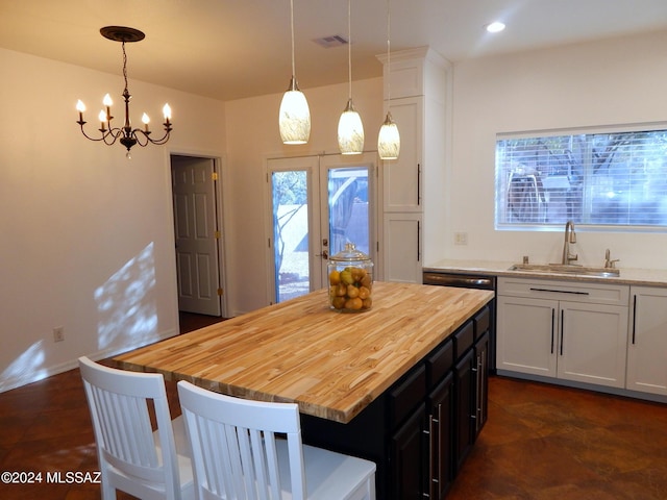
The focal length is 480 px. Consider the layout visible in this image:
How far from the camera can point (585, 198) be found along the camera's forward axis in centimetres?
405

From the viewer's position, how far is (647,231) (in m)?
3.80

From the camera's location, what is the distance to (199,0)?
291cm

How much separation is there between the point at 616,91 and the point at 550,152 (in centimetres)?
66

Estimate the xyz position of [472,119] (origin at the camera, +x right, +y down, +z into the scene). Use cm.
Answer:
(128, -121, 438)

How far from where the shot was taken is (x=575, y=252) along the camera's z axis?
13.2 ft

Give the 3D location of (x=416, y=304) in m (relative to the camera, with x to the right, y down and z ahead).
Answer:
(0.44, 0.29, 2.55)

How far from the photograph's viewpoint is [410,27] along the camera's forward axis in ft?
11.2

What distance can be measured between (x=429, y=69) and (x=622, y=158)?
175 cm

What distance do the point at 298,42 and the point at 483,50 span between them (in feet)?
5.16

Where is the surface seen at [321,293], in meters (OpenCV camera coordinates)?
(-0.07, 0.27, 2.92)

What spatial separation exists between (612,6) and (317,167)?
2967 mm

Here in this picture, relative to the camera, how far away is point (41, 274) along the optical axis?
4016 mm

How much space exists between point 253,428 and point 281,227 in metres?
4.41

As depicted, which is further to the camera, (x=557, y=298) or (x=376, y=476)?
(x=557, y=298)

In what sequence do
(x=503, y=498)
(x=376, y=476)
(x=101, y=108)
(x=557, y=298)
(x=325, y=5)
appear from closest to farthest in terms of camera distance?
(x=376, y=476), (x=503, y=498), (x=325, y=5), (x=557, y=298), (x=101, y=108)

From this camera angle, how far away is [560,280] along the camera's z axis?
11.7 feet

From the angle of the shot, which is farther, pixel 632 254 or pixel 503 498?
pixel 632 254

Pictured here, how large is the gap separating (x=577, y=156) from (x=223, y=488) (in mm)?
3914

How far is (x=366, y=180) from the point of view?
490cm

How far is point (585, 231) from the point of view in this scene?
13.1ft

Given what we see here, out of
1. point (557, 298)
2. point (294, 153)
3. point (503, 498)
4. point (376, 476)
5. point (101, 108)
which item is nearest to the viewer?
point (376, 476)

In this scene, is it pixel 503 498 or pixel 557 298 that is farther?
pixel 557 298
